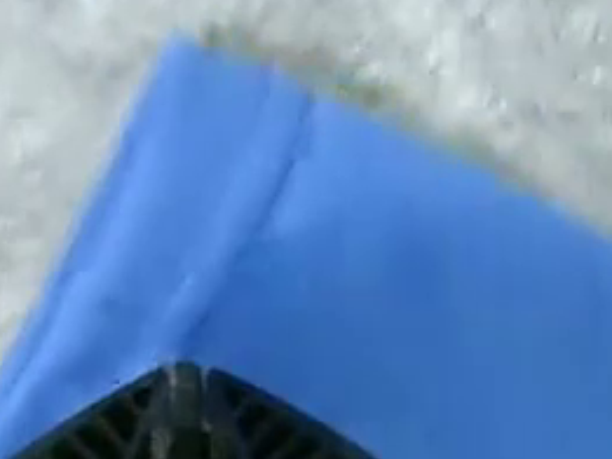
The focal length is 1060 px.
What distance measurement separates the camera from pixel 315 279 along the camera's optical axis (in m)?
0.151

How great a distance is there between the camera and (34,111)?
15.2 centimetres

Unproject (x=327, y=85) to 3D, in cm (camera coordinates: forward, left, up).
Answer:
(15.5, -0.3, 2.1)

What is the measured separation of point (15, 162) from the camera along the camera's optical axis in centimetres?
15.3

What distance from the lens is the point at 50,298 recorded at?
15.6 centimetres

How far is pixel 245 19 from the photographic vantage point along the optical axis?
0.152 m

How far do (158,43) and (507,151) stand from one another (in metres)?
0.053

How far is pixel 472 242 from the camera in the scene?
157 mm

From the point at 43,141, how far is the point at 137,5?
0.079ft

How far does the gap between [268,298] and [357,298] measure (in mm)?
13

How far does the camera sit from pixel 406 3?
15.3cm

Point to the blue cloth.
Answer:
[575, 378]

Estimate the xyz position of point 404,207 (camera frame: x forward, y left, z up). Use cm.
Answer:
(15.7, -1.4, 0.3)

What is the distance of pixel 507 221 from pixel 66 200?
0.213ft

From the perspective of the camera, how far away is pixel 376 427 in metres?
0.153
